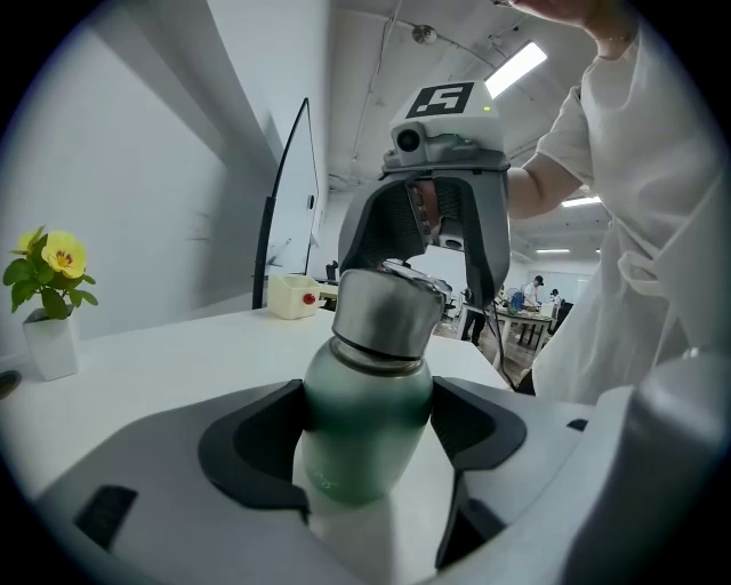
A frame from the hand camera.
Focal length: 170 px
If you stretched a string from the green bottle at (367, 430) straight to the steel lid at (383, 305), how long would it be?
roughly 6 centimetres
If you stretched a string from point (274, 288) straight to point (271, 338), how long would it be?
roughly 18 centimetres
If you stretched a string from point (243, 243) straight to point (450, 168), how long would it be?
roughly 118 centimetres
